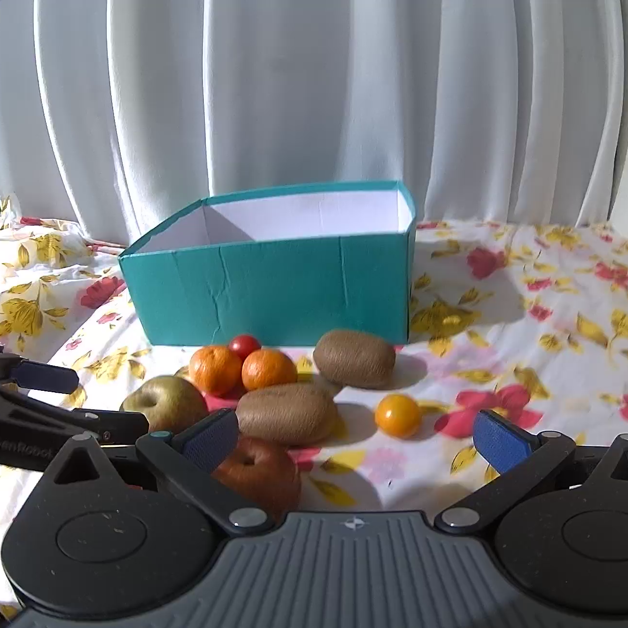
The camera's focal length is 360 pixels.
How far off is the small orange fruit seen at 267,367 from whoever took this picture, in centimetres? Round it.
26 cm from the camera.
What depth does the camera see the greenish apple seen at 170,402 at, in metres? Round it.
Close to 0.21 m.
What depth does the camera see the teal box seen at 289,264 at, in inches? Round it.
It's roughly 11 in from the lens.
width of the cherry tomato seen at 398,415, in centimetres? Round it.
Something like 3 cm.
